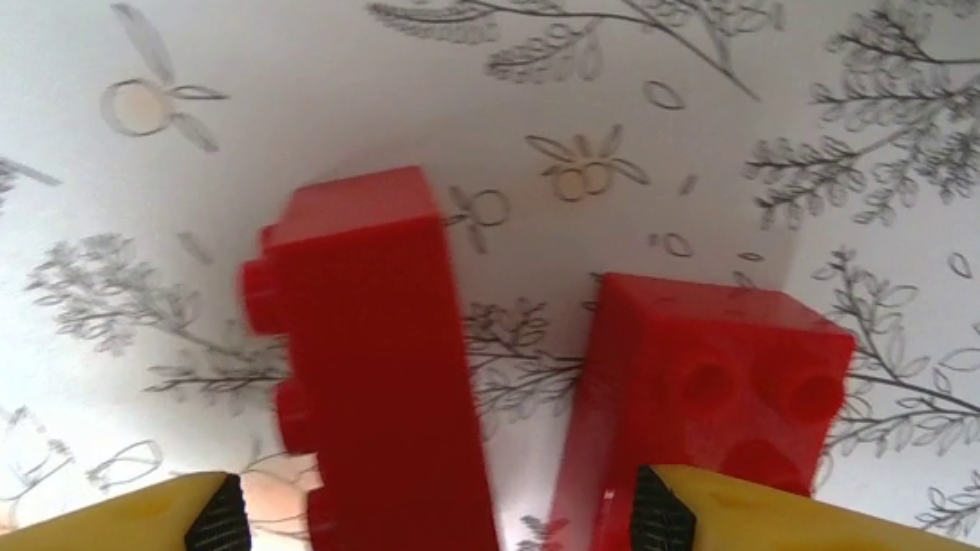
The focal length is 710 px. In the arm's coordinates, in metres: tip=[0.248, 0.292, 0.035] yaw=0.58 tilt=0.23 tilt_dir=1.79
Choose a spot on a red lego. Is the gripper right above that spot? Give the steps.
Red lego: at (348, 277)
Spot straight below the gripper: (441, 501)
Offset right in the image ≈ -0.011 m
Offset up in the image ≈ 0.033 m
Image right, in the arm's axes = (cos(yaw), sin(yaw)) = (cos(0.58), sin(0.58)) = (0.836, 0.548)
Image up, in the arm's axes = (-sin(yaw), cos(yaw)) = (-0.548, 0.836)
Move = offset right * image right + offset up * image up = -0.011 * (0.836, 0.548) + 0.033 * (-0.548, 0.836) = (-0.027, 0.022) m
New position = tip + move = (0.248, 0.292) + (-0.027, 0.022) = (0.221, 0.314) m
Length of the move = sqrt((-0.027)^2 + 0.022^2) = 0.035 m
Lined up (within 0.02 m)? 0.035 >= 0.02, so no
